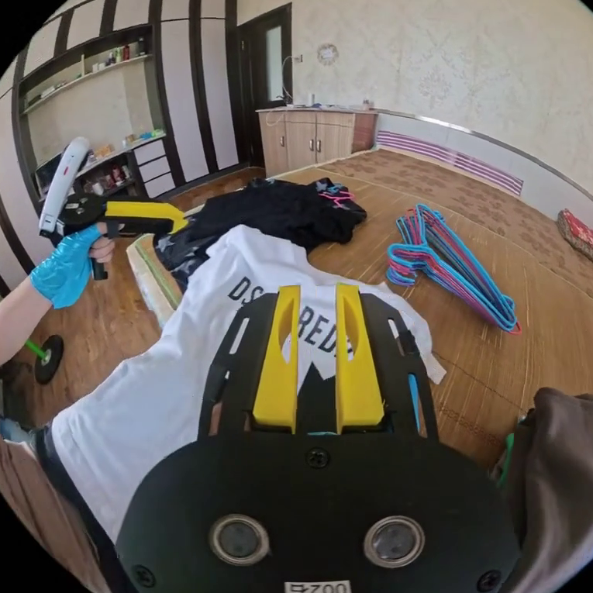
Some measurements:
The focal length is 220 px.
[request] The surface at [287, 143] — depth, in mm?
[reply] approximately 1870 millimetres
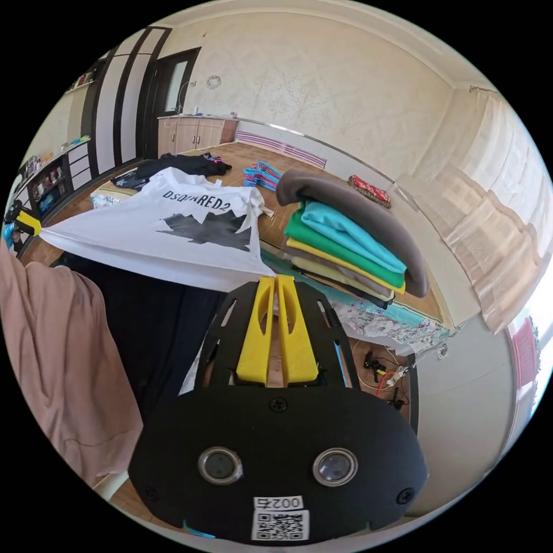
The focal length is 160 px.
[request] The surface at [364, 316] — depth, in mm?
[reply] approximately 700 millimetres
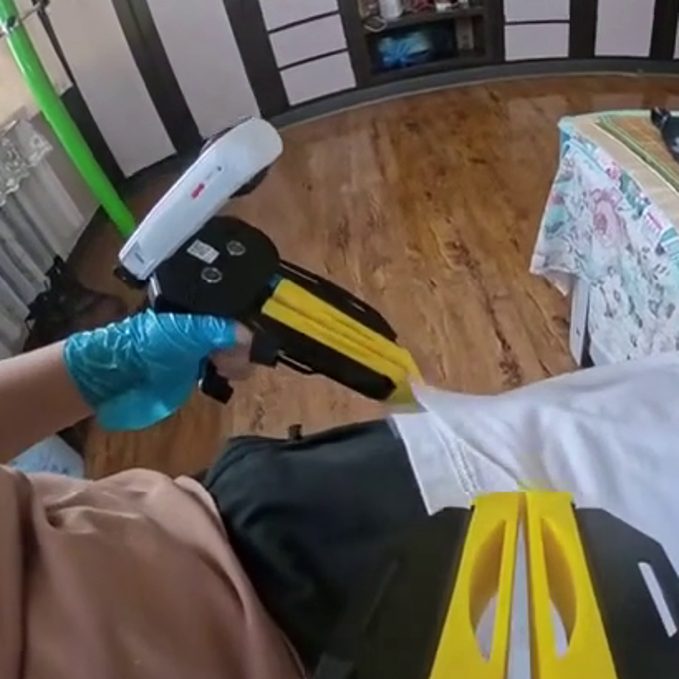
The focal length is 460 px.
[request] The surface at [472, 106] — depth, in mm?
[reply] approximately 2350 millimetres
